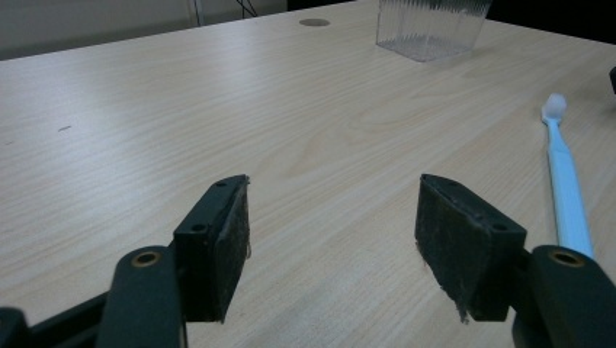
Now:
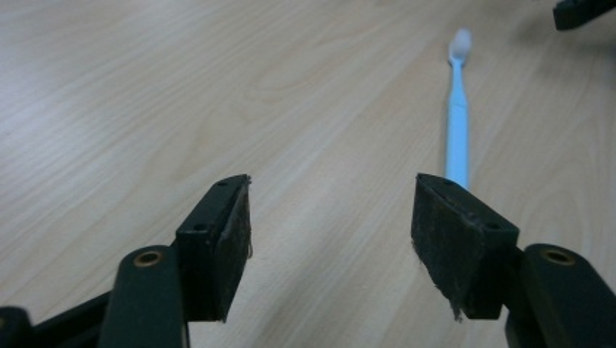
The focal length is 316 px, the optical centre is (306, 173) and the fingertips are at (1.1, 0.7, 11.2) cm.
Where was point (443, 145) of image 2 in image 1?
[549, 184]
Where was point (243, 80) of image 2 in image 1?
[347, 115]
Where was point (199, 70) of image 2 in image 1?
[308, 104]
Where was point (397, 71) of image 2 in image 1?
[491, 123]
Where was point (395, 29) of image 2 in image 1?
[485, 94]
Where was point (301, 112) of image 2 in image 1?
[401, 142]
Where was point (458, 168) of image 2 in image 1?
[570, 206]
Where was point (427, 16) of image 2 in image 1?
[515, 88]
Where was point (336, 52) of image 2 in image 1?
[430, 104]
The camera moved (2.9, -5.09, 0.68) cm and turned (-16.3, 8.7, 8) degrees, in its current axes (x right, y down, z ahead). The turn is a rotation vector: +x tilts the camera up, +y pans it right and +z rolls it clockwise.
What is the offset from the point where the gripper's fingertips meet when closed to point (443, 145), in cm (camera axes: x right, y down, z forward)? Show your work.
Match in image 1: (549, 184)
Lens distortion: small
Corrected for the turn = (549, 184) rotated by (16.3, -8.7, -8) degrees = (482, 66)
Disparity in y = 66 - 145 = -79 px
Pixels from centre = 66 - 173 = -107 px
Depth = (focal length * move down - pixels from centre * move ahead) / disparity = (316 * (-5.09) - (-107) * 0.68) / (-79) = (-1608.44 - (-72.76)) / (-79) = -1535.68 / (-79) = 19.4 cm
Right of the camera = (x - centre x) * depth / focal length = (443 - 306) * 19.4 / 316 = 8.4 cm
Down from the camera = (y - centre y) * depth / focal length = (145 - 173) * 19.4 / 316 = -1.7 cm
From the fingertips = (right, down, depth) - fingertips = (8.4, -1.7, 19.4) - (1.1, 0.7, 11.2) = (7.3, -2.4, 8.2) cm
Between the fingers? no
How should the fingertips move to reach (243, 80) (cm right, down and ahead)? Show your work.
Match in image 1: (347, 115)
Lens distortion: small
Corrected for the turn = (347, 115) rotated by (16.3, -8.7, -8) degrees = (284, 13)
Disparity in y = 13 - 80 = -67 px
Pixels from centre = 13 - 173 = -160 px
Depth = (focal length * move down - pixels from centre * move ahead) / disparity = (316 * (-5.09) - (-160) * 0.68) / (-67) = (-1608.44 - (-108.8)) / (-67) = -1499.64 / (-67) = 22.4 cm
Right of the camera = (x - centre x) * depth / focal length = (243 - 306) * 22.4 / 316 = -4.5 cm
Down from the camera = (y - centre y) * depth / focal length = (80 - 173) * 22.4 / 316 = -6.6 cm
From the fingertips = (right, down, depth) - fingertips = (-4.5, -6.6, 22.4) - (1.1, 0.7, 11.2) = (-5.6, -7.3, 11.2) cm
Between the fingers? no
